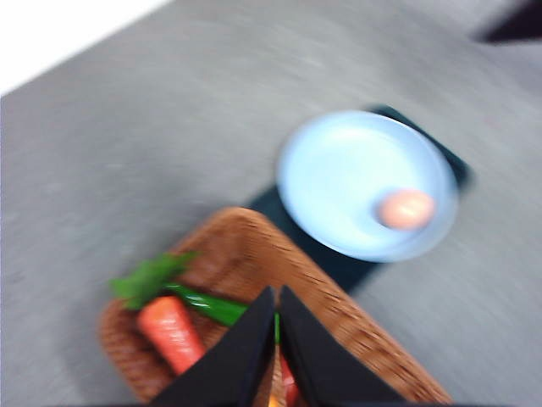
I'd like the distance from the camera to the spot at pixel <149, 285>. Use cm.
37.6 cm
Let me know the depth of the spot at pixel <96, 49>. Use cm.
63.7 cm
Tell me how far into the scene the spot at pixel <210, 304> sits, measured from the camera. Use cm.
39.9 cm
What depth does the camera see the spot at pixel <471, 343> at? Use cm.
41.6 cm
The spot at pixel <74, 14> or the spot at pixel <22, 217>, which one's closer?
the spot at pixel <22, 217>
